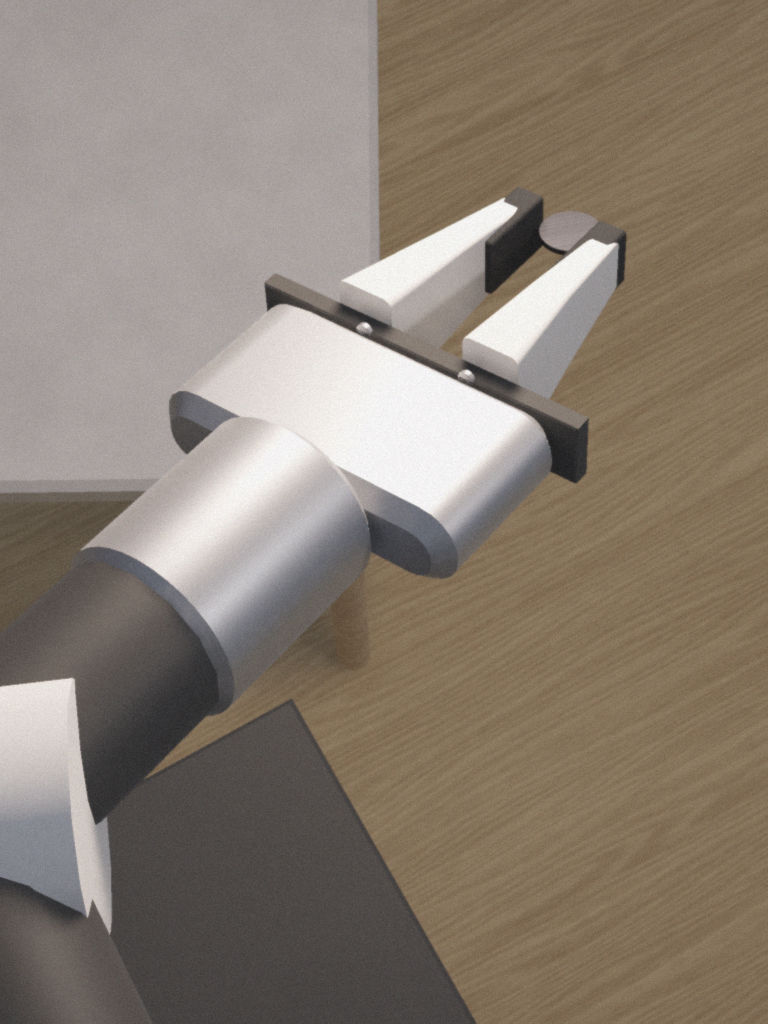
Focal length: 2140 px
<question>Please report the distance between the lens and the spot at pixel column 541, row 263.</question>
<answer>~1.91 m</answer>
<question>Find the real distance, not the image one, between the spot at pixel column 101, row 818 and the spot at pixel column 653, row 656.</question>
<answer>~1.33 m</answer>
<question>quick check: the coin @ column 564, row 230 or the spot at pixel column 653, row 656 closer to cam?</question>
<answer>the coin @ column 564, row 230</answer>
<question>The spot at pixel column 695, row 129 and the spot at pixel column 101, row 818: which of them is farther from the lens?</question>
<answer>the spot at pixel column 695, row 129</answer>
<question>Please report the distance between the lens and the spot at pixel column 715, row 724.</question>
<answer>~1.77 m</answer>
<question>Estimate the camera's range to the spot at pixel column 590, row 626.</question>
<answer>~1.80 m</answer>
